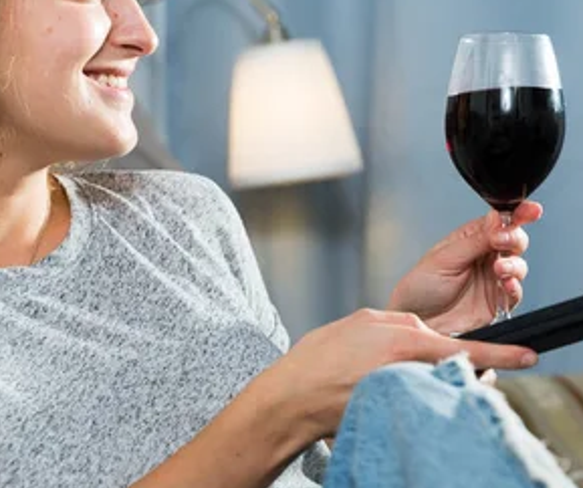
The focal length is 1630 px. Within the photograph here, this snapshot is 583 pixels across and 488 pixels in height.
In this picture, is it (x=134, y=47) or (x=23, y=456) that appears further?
(x=134, y=47)

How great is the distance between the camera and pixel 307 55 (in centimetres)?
278

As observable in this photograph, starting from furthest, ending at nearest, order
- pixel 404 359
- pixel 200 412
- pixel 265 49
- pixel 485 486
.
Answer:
pixel 265 49, pixel 200 412, pixel 404 359, pixel 485 486

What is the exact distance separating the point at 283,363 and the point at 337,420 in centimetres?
6

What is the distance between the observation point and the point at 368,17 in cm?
308

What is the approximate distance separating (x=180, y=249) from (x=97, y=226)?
0.27 ft

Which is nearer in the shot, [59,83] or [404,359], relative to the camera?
[404,359]

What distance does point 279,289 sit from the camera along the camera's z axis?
3004mm

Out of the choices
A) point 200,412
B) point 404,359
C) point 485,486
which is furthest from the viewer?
point 200,412

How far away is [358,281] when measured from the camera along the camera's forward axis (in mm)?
3006

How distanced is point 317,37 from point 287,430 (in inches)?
79.0

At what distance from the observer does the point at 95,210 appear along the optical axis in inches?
63.3

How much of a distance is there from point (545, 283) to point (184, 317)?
1456 millimetres

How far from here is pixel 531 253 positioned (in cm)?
284

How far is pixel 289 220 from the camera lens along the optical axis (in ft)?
9.77

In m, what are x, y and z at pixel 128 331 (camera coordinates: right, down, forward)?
(-0.15, 0.08, 1.45)

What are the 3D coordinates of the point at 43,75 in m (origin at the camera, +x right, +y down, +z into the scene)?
(-0.23, -0.15, 1.49)

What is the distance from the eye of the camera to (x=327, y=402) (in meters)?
1.14

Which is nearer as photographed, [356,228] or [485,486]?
[485,486]

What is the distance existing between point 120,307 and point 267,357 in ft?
0.50

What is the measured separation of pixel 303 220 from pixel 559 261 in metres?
0.47

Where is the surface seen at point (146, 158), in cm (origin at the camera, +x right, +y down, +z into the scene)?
(-17, -10, 187)

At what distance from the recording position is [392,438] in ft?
3.04
